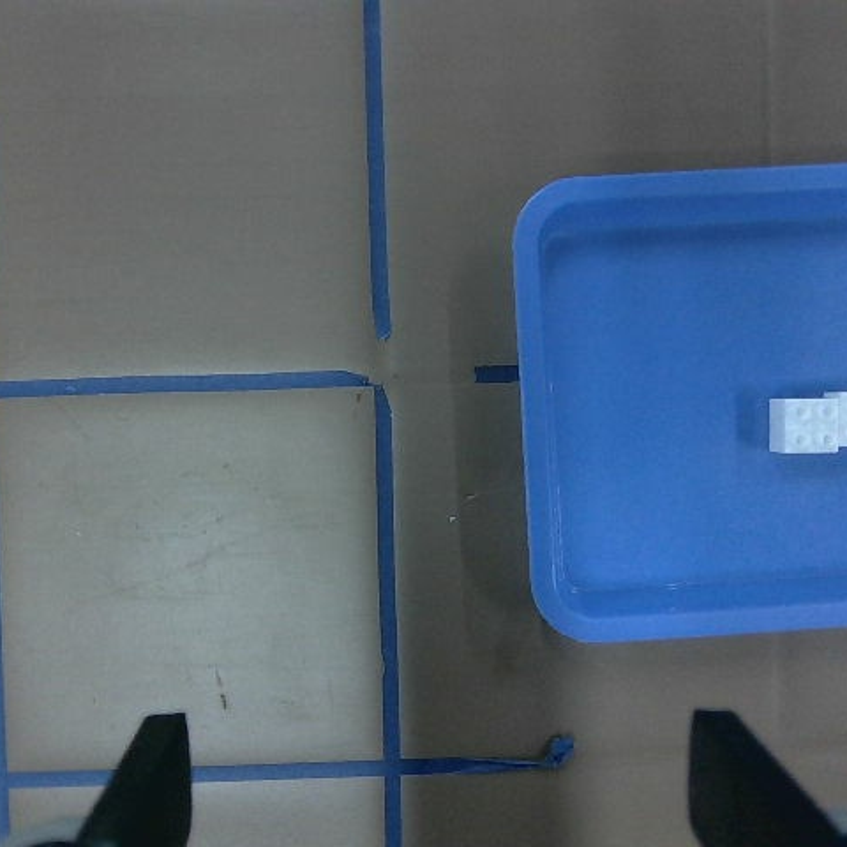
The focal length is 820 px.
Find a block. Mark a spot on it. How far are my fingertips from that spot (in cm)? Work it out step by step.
Where the fingertips would meet: at (443, 720), depth ≈ 16.0 cm
Block: at (802, 424), depth ≈ 48.0 cm
Ahead = object depth - fingertip depth = 48.0 - 16.0 = 32.0 cm
Right of the fingertips ≈ 23.5 cm
Down from the fingertips ≈ -5.9 cm
Straight-line distance = sqrt(ahead^2 + right^2 + down^2) = sqrt(32.0^2 + 23.5^2 + (-5.9)^2) = 40.1 cm
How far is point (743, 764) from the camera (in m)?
0.12
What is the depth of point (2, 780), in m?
0.50
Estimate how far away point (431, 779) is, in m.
0.51
